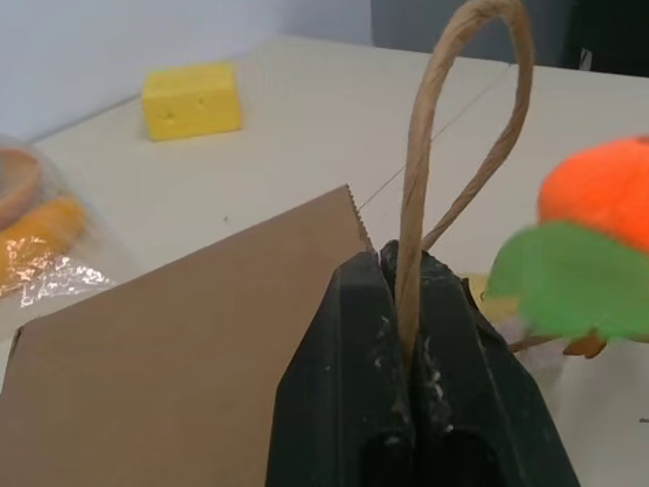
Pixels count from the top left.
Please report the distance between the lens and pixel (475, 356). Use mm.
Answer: 64 mm.
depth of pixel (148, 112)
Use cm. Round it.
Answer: 54 cm.
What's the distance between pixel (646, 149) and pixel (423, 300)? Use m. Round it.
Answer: 0.17 m.
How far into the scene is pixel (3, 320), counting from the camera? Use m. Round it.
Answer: 0.35 m.
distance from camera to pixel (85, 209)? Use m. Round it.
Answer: 0.46 m.
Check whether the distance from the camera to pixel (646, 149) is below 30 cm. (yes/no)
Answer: Yes.
